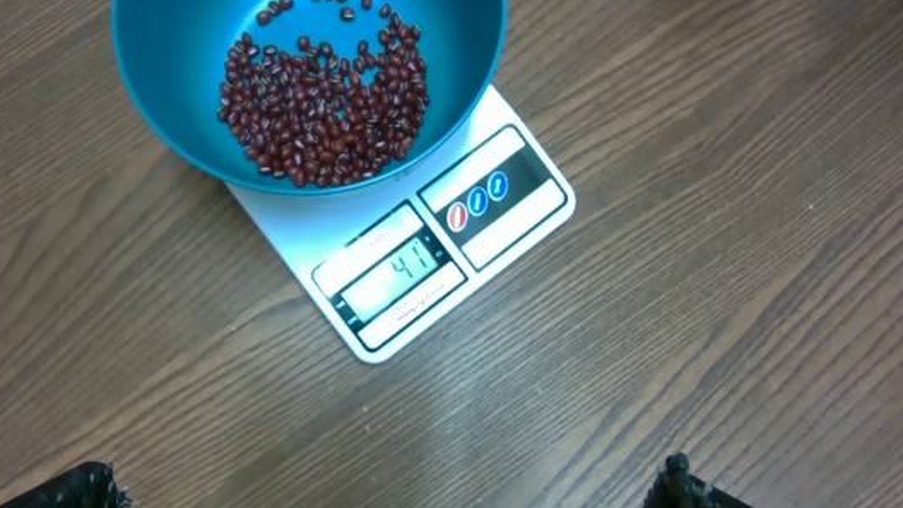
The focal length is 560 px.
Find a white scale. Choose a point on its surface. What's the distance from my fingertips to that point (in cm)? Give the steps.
Where the fingertips would meet: pixel (385, 495), depth ≈ 9.5 cm
White scale: pixel (394, 247), depth ≈ 30.3 cm
Forward = object depth - fingertip depth = 30.3 - 9.5 = 20.8 cm
Right of the fingertips ≈ 0.3 cm
Down from the fingertips ≈ -6.2 cm
Distance = √(forward² + right² + down²) = √(20.8² + 0.3² + (-6.2)²) = 21.7 cm
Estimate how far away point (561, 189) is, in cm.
31.0
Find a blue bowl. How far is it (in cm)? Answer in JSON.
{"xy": [180, 26], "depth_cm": 27.1}
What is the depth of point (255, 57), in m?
0.296
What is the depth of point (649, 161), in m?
0.329
